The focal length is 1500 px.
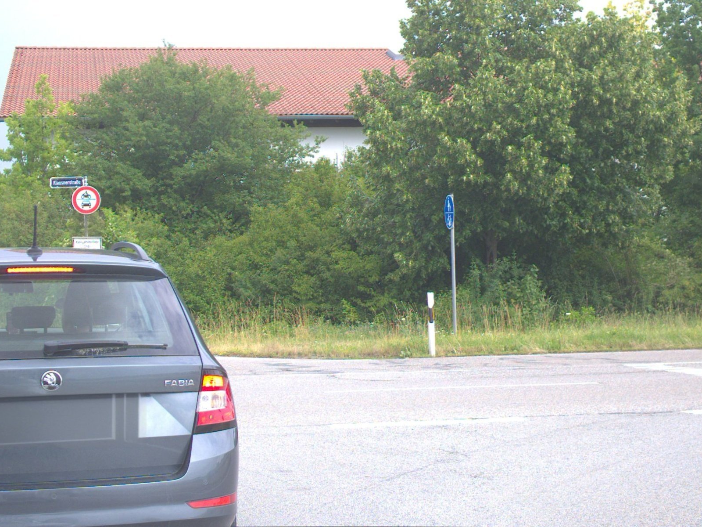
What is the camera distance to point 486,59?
32.5 m

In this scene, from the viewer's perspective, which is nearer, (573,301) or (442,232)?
(442,232)

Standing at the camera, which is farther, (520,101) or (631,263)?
(631,263)

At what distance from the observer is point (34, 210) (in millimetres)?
37274

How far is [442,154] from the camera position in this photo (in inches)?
1267

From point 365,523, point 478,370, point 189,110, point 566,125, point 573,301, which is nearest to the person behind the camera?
point 365,523

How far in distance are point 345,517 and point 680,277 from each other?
95.3 ft

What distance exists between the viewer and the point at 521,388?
53.7ft

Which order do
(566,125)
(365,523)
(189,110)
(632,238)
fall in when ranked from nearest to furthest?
1. (365,523)
2. (566,125)
3. (632,238)
4. (189,110)

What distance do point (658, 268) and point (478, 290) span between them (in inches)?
255

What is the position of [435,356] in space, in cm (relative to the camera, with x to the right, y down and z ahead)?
(133, 145, 2355)

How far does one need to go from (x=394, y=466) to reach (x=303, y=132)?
97.3ft

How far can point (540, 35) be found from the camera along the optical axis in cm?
3320

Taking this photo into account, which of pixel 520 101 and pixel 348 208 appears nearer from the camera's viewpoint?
pixel 520 101

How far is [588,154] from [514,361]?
11.1 m

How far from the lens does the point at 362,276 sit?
34350 millimetres

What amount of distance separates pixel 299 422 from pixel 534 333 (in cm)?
1396

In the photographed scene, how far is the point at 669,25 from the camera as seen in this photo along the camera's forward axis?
3976 centimetres

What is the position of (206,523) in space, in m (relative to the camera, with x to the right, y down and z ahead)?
(-0.54, 0.97, 5.63)

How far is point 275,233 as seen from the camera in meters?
36.4

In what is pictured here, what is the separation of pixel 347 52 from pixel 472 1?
28.4 metres

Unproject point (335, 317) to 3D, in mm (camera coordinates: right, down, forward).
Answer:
(-339, 1160, 32729)

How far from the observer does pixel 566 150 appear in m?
31.4
